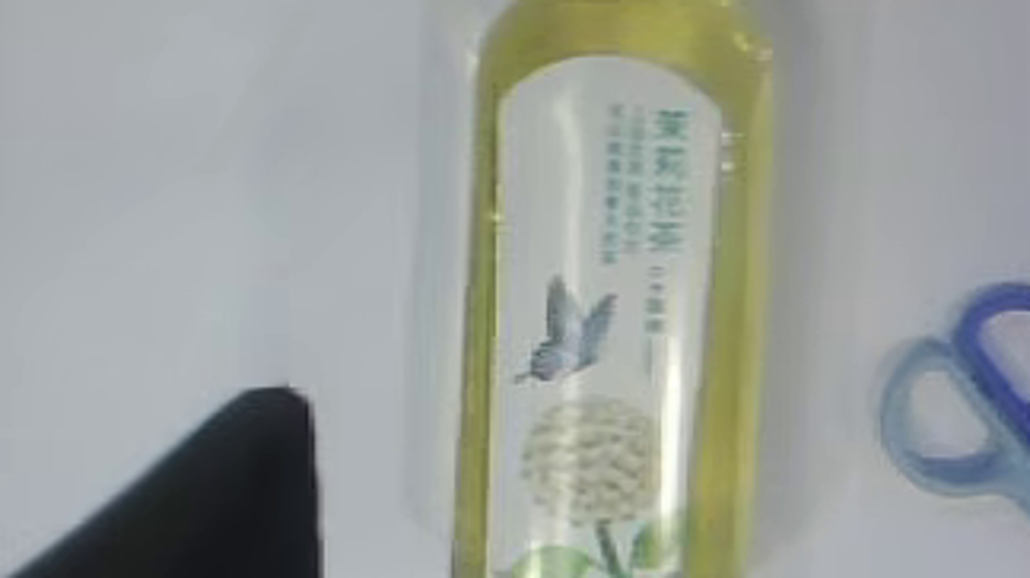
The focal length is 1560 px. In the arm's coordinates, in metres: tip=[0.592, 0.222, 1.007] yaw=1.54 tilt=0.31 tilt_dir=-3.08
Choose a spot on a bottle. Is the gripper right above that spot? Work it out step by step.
Bottle: at (611, 204)
Spot straight below the gripper: (743, 187)
Offset right in the image: about -0.025 m
Offset up in the image: about -0.002 m
Image right, in the arm's axes = (cos(yaw), sin(yaw)) = (cos(1.54), sin(1.54)) = (0.031, 1.000)
Image up, in the arm's axes = (-sin(yaw), cos(yaw)) = (-1.000, 0.031)
Move = offset right * image right + offset up * image up = -0.025 * (0.031, 1.000) + (-0.002) * (-1.000, 0.031) = (0.001, -0.025) m
New position = tip + move = (0.592, 0.222) + (0.001, -0.025) = (0.593, 0.197) m
Length of the move = sqrt(0.001^2 + (-0.025)^2) = 0.025 m
Lined up (within 0.02 m)? 0.025 >= 0.02, so no
